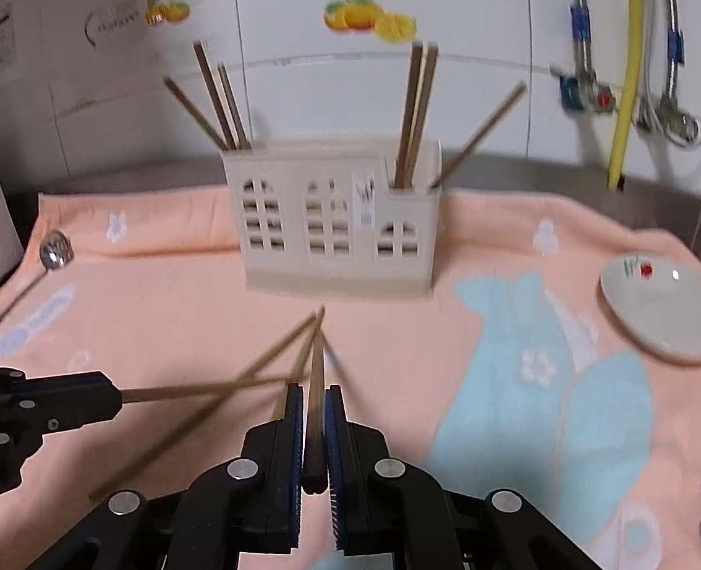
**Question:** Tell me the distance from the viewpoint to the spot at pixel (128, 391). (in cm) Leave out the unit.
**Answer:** 25.0

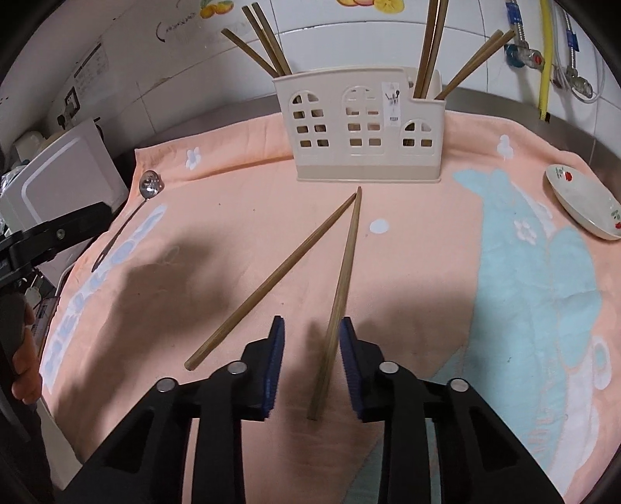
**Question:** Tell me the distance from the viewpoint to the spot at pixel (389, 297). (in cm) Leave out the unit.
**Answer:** 16.6

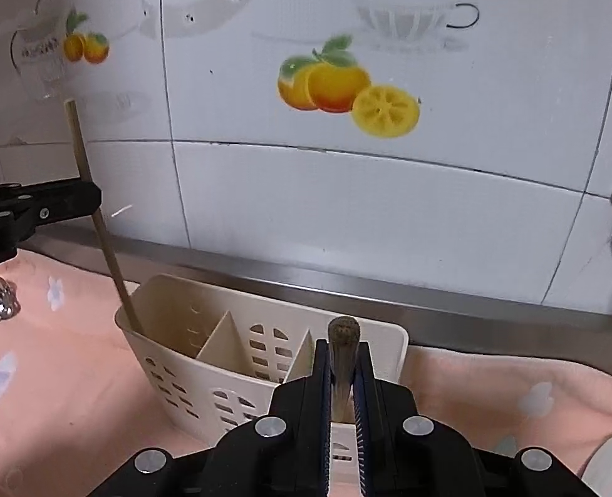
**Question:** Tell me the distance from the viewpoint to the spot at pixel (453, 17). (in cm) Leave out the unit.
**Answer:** 19.5

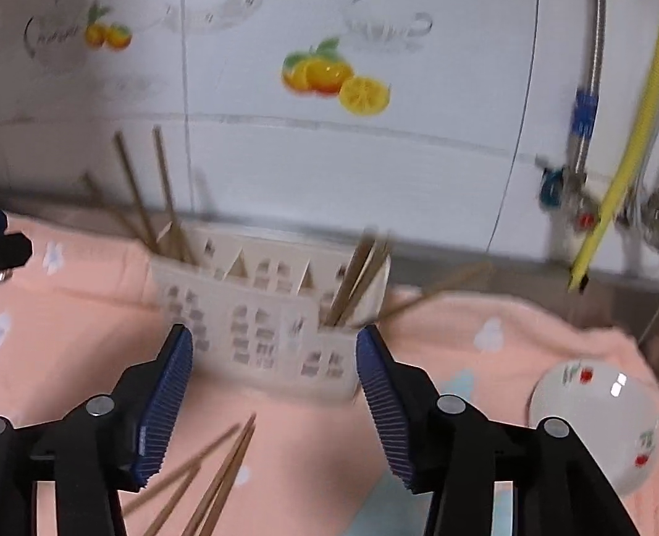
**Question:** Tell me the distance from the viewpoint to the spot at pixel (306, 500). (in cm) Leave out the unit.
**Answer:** 27.3

